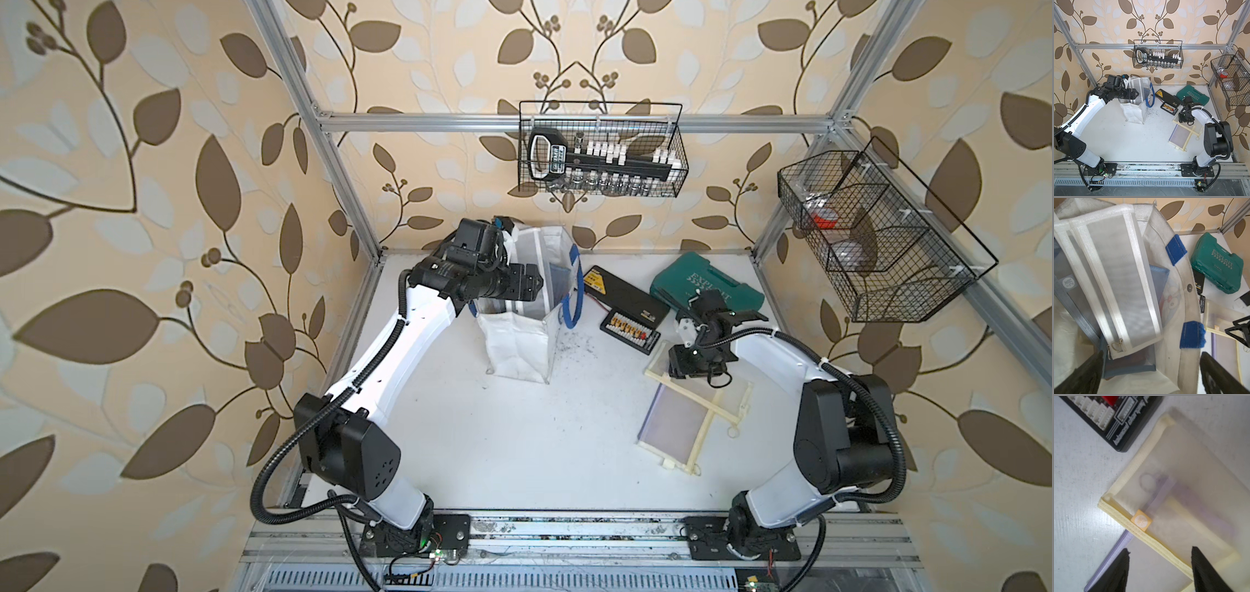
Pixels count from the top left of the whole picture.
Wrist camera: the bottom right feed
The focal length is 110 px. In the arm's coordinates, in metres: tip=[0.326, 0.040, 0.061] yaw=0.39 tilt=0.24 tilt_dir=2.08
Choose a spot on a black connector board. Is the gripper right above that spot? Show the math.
Black connector board: at (1109, 416)
Going straight down, the gripper lands at: (1159, 523)
Offset right in the image ≈ -0.051 m
Offset up in the image ≈ 0.114 m
Image right, in the arm's axes = (cos(yaw), sin(yaw)) = (cos(0.39), sin(0.39)) = (0.925, 0.380)
Image up, in the arm's axes = (-sin(yaw), cos(yaw)) = (-0.380, 0.925)
Move = offset right × image right + offset up × image up = -0.051 × (0.925, 0.380) + 0.114 × (-0.380, 0.925) = (-0.090, 0.086) m
Target = tip + move = (0.326, 0.040) + (-0.090, 0.086) = (0.236, 0.126) m
Distance to move = √((-0.090)² + 0.086²) = 0.124 m
Lined up (within 0.02 m)? 0.124 ≥ 0.02, so no
